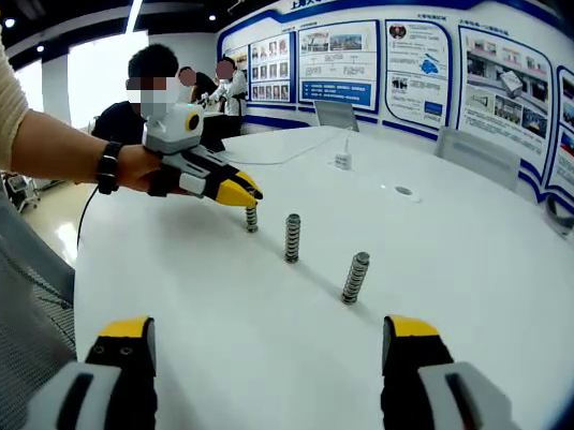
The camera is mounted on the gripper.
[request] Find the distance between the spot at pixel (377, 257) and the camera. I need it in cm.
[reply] Estimated at 26.4cm.
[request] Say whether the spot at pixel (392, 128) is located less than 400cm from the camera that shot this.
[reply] yes
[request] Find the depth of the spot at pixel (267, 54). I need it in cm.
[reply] About 282.3cm from the camera.
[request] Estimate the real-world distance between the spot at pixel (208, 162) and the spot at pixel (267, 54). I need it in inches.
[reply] Just about 137.4in.
